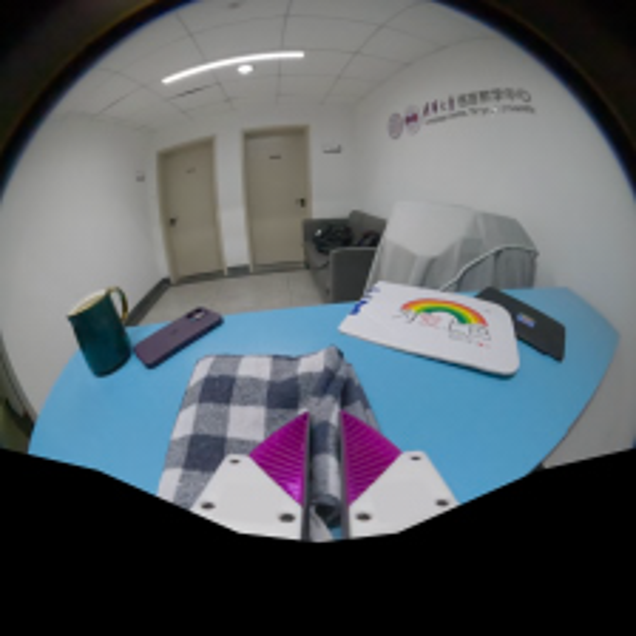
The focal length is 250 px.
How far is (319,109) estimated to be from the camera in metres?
2.644

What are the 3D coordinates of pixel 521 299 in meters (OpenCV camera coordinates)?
(0.529, -0.046, 0.483)

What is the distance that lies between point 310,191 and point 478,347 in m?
3.454

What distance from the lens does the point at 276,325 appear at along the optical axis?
0.409 meters

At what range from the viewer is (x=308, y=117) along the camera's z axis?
8.820 ft

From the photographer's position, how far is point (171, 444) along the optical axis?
0.524ft

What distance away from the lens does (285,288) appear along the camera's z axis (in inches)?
117.81

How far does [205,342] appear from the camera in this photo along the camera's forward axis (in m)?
0.366

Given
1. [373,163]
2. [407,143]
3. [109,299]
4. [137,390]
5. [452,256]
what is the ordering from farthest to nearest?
[373,163]
[407,143]
[452,256]
[109,299]
[137,390]

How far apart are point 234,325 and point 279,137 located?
3.579 metres

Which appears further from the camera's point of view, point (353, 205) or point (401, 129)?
point (353, 205)

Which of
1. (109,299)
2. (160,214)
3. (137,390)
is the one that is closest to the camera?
(137,390)

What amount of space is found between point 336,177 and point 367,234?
1.560 meters

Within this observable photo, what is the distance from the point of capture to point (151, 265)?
9.893 ft

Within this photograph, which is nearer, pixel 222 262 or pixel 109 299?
pixel 109 299

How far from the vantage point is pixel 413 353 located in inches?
12.97

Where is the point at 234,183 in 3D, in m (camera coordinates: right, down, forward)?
(-1.171, -1.864, 2.951)

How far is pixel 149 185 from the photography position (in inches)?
103.30

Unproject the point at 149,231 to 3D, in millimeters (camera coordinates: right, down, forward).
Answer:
(-2502, -1268, 2866)

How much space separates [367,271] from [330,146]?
2.452m

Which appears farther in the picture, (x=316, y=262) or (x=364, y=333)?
(x=316, y=262)

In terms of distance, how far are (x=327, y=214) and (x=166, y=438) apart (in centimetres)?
360.4

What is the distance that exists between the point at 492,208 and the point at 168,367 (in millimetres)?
1561
